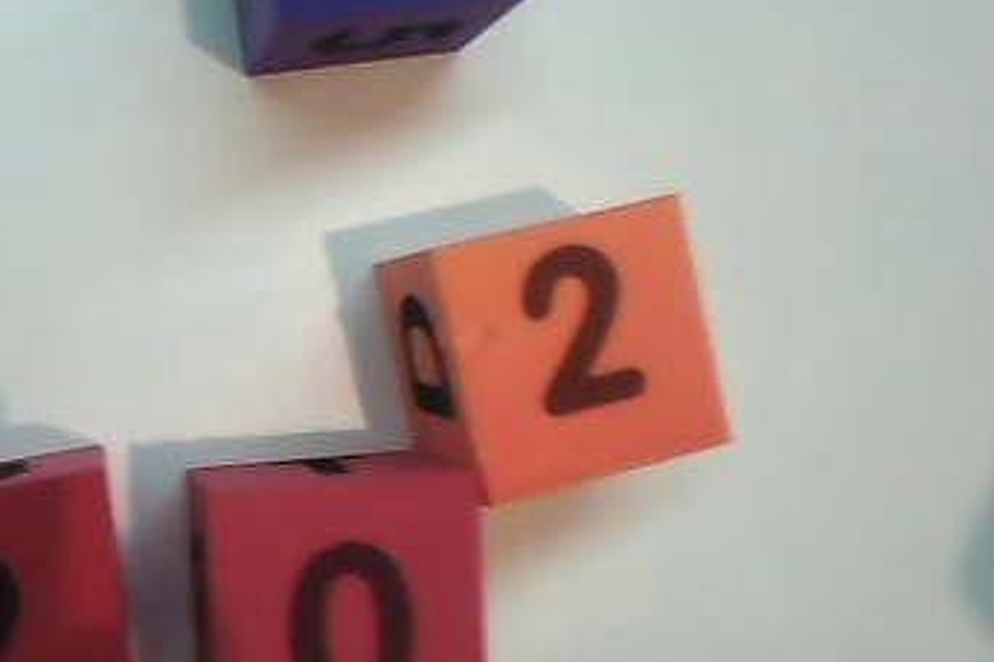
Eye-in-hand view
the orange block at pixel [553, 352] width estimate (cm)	6.3
